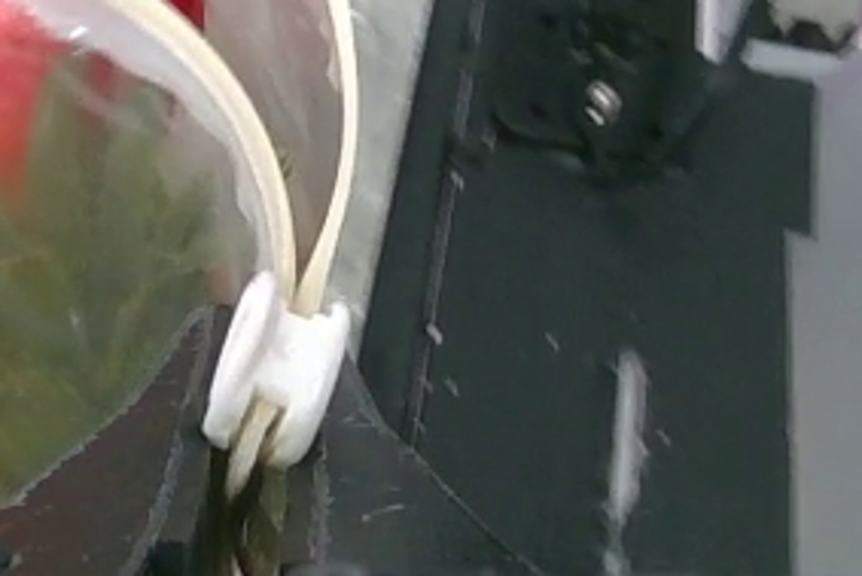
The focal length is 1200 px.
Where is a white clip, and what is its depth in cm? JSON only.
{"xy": [281, 358], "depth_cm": 10.9}
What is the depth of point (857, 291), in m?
0.391
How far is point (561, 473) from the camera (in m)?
0.356
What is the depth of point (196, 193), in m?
0.144
